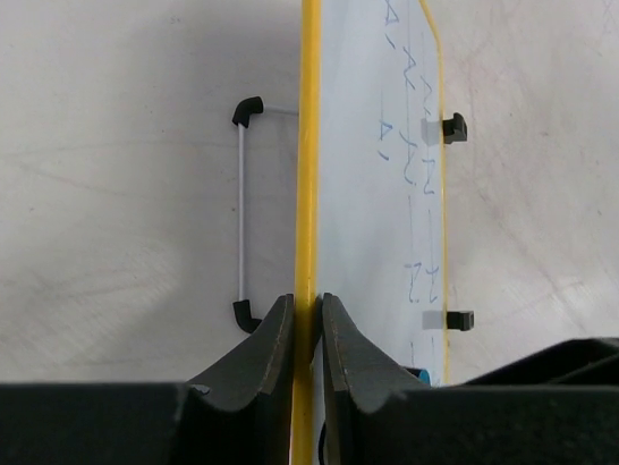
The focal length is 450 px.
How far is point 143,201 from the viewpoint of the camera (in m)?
0.27

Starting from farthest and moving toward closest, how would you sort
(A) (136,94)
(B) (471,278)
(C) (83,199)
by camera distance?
(B) (471,278), (A) (136,94), (C) (83,199)

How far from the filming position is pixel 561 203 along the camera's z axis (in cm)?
40.8

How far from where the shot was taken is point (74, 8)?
276 mm

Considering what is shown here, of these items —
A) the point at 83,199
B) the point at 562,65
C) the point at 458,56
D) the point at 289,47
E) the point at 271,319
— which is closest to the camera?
the point at 271,319

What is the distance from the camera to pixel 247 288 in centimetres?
28.9

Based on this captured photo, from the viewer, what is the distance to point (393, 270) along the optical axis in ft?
0.74

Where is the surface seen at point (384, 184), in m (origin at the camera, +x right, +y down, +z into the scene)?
(0.036, -0.023, 0.213)

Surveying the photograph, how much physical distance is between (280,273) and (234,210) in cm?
5.2

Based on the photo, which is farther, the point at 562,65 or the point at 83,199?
the point at 562,65

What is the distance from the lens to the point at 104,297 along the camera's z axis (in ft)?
0.84

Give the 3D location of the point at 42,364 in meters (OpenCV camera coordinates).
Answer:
(-0.147, 0.073, 0.241)

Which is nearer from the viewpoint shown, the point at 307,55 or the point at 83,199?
the point at 307,55

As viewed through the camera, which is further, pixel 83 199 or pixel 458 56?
pixel 458 56

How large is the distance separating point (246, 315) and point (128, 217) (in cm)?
9.4

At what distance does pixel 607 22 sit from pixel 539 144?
0.18 m

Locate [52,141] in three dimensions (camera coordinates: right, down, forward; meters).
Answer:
(-0.149, -0.053, 0.261)

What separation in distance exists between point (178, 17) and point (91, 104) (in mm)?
84

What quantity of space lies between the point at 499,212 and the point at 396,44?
200 millimetres

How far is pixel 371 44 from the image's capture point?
20.6cm

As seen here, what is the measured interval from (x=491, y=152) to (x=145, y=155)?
280 mm

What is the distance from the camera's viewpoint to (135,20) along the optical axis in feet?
0.95

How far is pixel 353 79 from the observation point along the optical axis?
0.604ft
